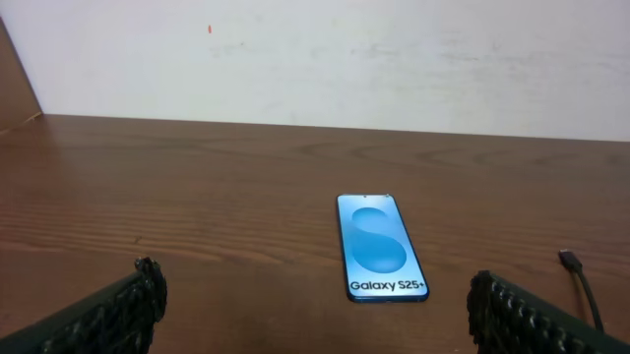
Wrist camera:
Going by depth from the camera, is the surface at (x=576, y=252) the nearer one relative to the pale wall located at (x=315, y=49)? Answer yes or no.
yes
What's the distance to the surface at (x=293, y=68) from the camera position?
562 mm
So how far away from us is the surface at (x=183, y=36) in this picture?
539 mm
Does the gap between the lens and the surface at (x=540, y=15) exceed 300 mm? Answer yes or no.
yes
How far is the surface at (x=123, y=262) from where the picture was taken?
311 mm
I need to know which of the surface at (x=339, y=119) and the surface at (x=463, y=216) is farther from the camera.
the surface at (x=339, y=119)
